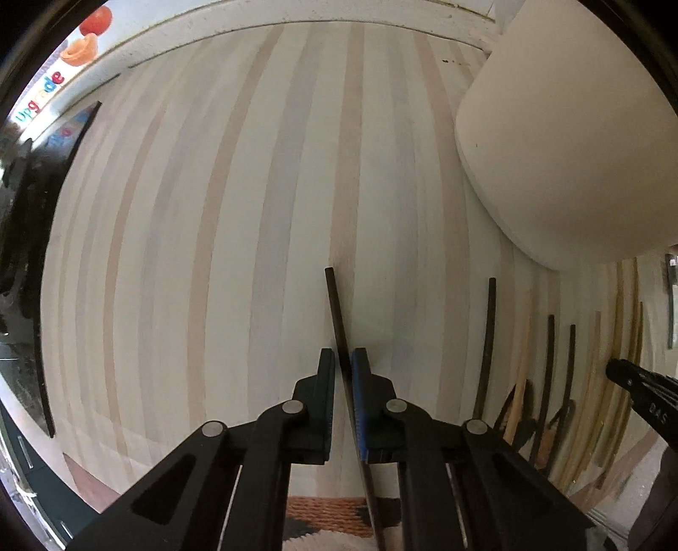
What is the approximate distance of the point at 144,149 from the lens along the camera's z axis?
0.12m

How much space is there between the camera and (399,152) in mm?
123

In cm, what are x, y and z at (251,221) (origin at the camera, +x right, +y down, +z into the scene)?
(-4.5, -3.3, 11.8)

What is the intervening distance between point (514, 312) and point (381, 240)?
82mm

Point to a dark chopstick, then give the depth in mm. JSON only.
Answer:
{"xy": [339, 334], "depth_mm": 114}

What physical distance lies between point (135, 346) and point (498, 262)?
207 millimetres

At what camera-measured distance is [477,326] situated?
11.5 cm

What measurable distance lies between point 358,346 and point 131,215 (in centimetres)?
15.7

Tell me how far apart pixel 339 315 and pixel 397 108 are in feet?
0.41

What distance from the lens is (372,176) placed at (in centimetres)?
12.1

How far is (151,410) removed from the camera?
107mm

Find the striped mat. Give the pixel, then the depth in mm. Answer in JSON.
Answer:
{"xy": [211, 254], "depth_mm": 116}

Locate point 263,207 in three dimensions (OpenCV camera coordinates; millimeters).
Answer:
(-39, -40, 118)

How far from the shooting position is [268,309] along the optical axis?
0.375ft

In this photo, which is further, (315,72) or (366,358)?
(315,72)

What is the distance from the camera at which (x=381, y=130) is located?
12.4cm

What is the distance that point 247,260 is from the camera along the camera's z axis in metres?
0.12
